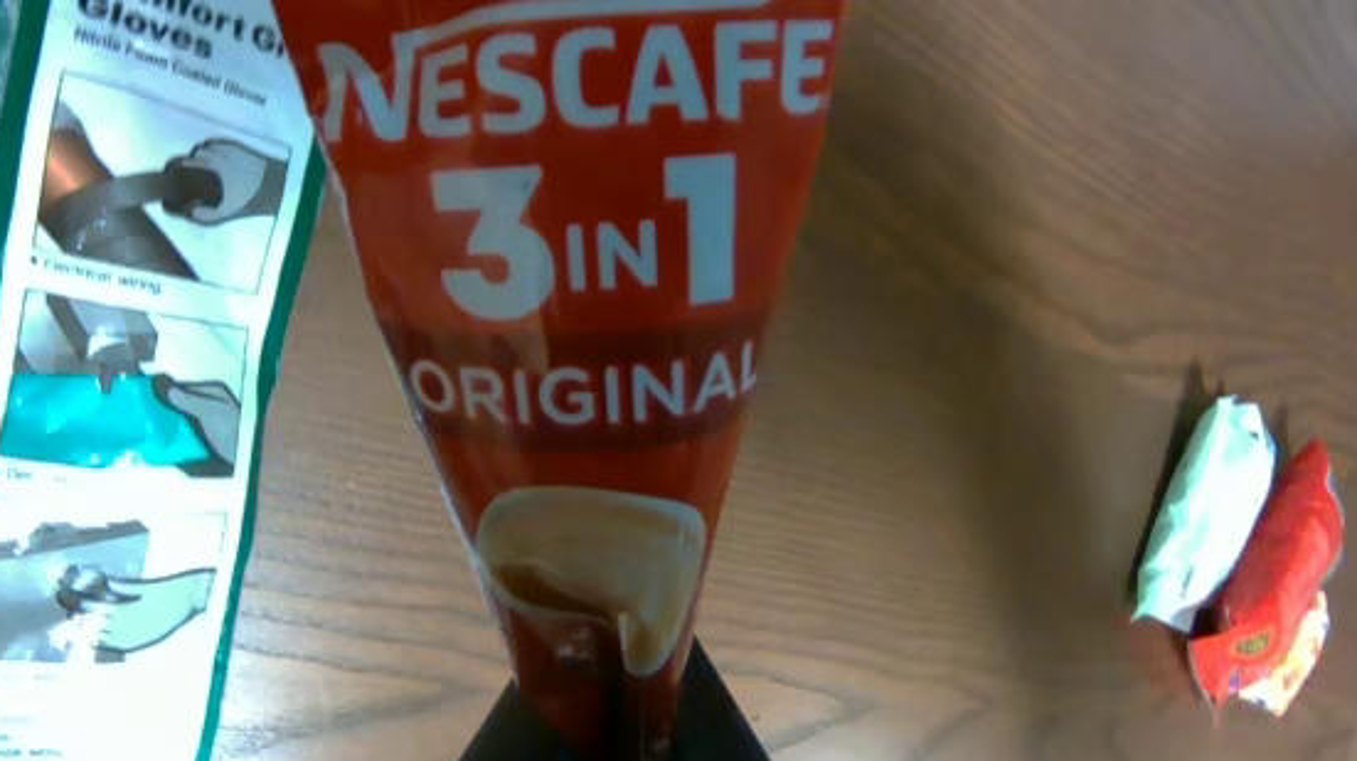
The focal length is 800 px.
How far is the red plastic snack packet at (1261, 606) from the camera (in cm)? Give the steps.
Actual size: about 15.4 cm
Opposite edges: (1211, 700), (1331, 477)
Size in pixels = sqrt((1331 - 1211)^2 + (700 - 477)^2) = 253 px
Distance = focal length * actual size / size in pixels = 800 * 15.4 / 253 = 48.7 cm
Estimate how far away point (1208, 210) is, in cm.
43.2
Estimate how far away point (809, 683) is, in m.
0.34
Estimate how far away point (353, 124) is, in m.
0.06
